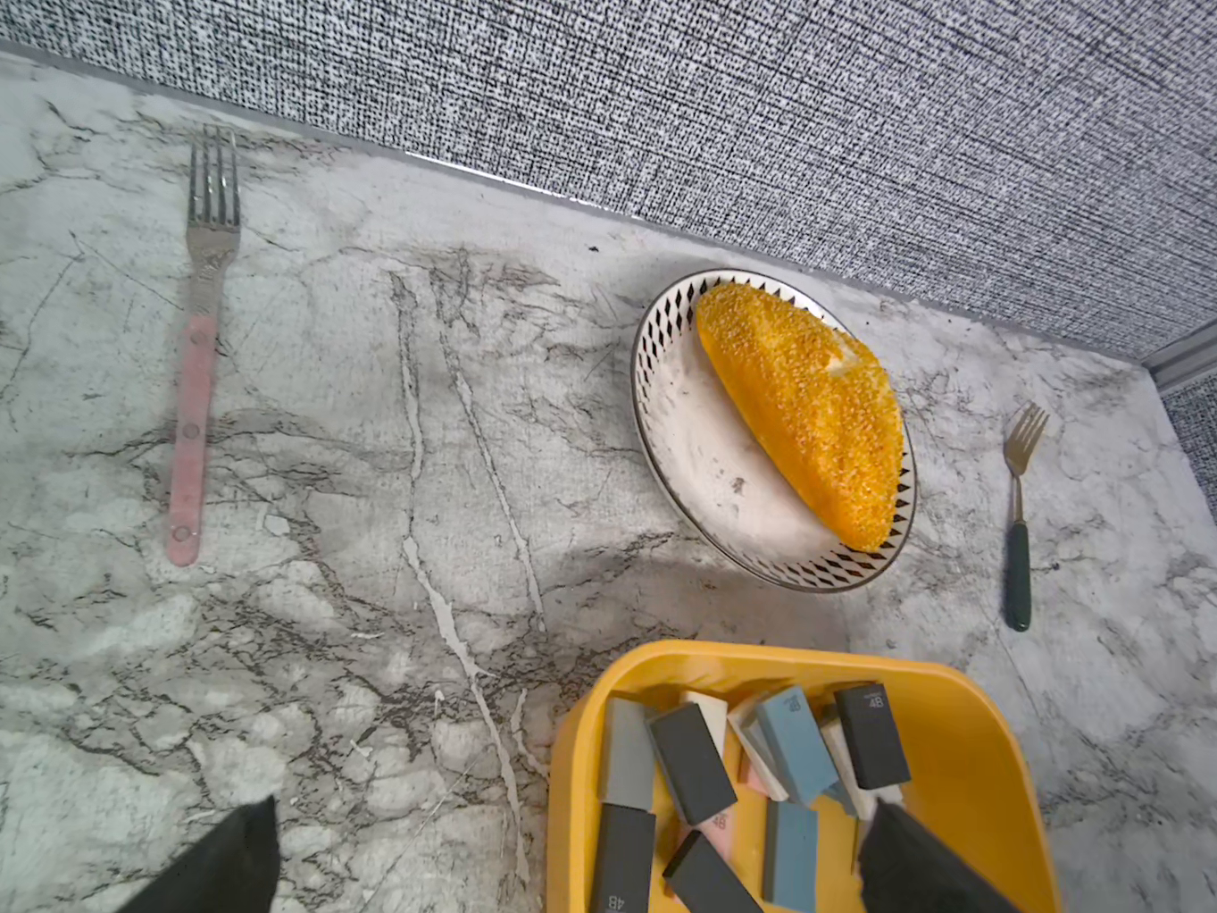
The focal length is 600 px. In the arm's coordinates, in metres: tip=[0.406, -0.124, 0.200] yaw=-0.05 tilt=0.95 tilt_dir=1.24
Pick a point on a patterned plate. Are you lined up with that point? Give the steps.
Patterned plate: pixel (719, 476)
Going straight down, the gripper lands at: (402, 802)
Error right in the picture ≈ 0.168 m
Error up in the picture ≈ 0.163 m
Picture right, in the arm's axes = (cos(yaw), sin(yaw)) = (cos(-0.05), sin(-0.05)) = (0.999, -0.050)
Picture up, in the arm's axes = (-sin(yaw), cos(yaw)) = (0.050, 0.999)
Move = error right × picture right + error up × picture up = 0.168 × (0.999, -0.050) + 0.163 × (0.050, 0.999) = (0.176, 0.154) m
New position = tip + move = (0.406, -0.124) + (0.176, 0.154) = (0.582, 0.030) m
Length of the move = √(0.176² + 0.154²) = 0.234 m
Lined up (within 0.02 m)? 0.234 ≥ 0.02, so no
